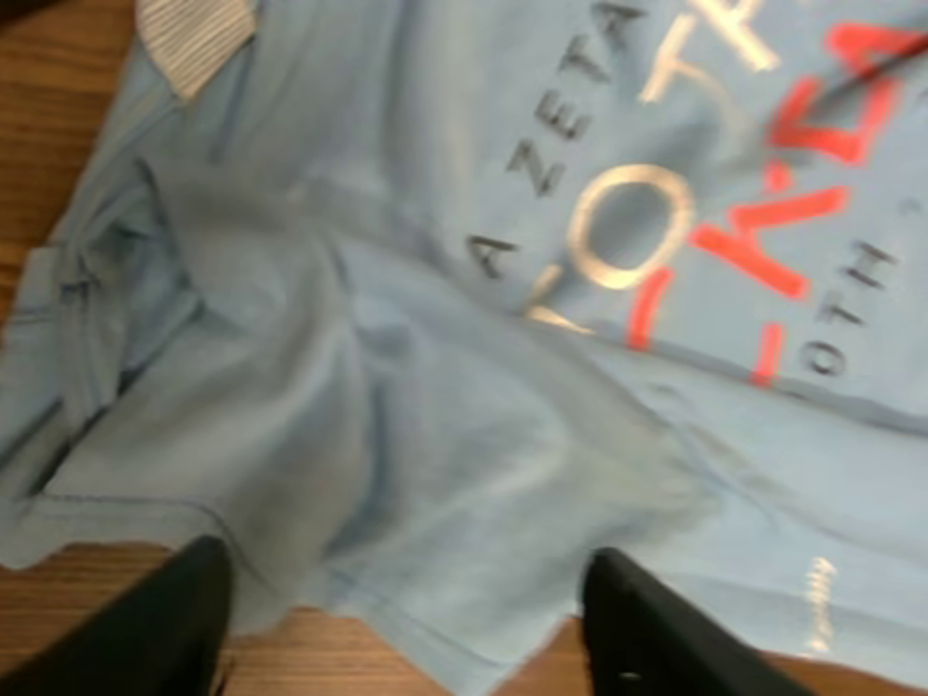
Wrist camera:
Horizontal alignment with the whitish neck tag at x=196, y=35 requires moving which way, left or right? Left
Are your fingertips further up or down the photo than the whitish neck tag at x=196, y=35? Down
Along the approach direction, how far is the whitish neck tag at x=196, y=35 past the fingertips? 10.8 cm
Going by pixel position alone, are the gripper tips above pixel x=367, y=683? Yes
